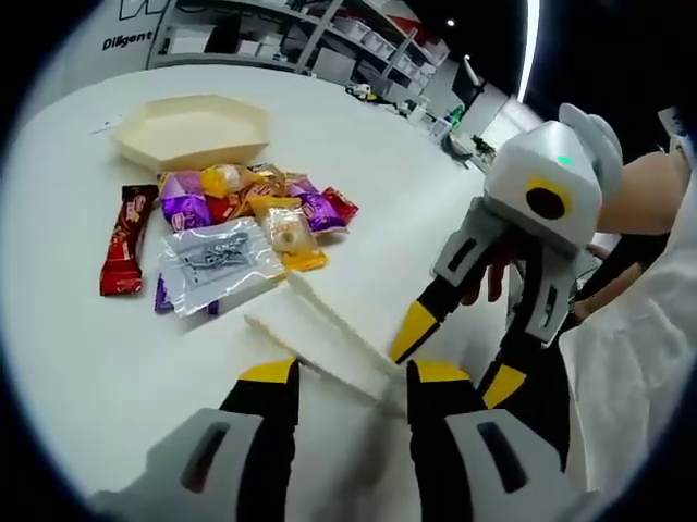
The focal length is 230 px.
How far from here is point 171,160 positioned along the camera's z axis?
0.130 m

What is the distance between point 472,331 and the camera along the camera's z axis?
221 mm

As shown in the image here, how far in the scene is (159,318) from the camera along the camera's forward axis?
9.7cm

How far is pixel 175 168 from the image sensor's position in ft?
0.454

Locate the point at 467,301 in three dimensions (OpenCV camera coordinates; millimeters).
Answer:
(96, 34, 172)

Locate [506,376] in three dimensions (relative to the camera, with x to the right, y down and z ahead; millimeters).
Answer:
(94, 71, 103)

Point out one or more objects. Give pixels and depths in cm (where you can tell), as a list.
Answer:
- pale cream hexagonal tray container (191,131): 20.5 cm
- dark red chocolate bar wrapper (120,237)

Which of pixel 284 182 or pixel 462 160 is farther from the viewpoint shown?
pixel 462 160

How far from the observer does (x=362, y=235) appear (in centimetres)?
23.2

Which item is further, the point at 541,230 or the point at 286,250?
the point at 286,250

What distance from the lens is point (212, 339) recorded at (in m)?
0.109

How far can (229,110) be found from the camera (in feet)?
0.827

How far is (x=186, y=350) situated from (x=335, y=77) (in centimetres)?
278.6

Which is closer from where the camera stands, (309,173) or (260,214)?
(260,214)

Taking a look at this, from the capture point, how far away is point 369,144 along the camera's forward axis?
17.84 inches

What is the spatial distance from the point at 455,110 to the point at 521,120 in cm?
445.9

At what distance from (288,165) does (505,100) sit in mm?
5659

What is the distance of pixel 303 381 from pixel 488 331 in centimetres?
22.9
